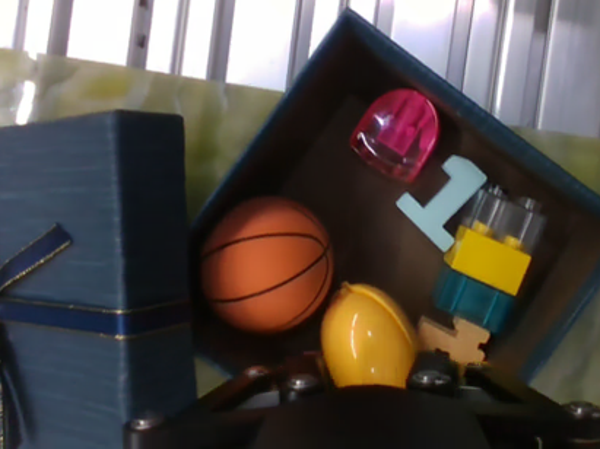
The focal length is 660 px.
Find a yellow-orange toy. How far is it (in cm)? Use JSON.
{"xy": [368, 334], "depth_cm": 29.7}
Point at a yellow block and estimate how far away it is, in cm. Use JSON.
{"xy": [488, 260], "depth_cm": 30.1}
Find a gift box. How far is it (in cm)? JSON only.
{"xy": [50, 333], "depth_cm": 25.0}
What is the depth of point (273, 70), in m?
0.33
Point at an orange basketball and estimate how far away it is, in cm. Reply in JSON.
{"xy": [267, 261], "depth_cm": 27.3}
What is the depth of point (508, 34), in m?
0.33
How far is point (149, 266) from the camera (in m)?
0.24
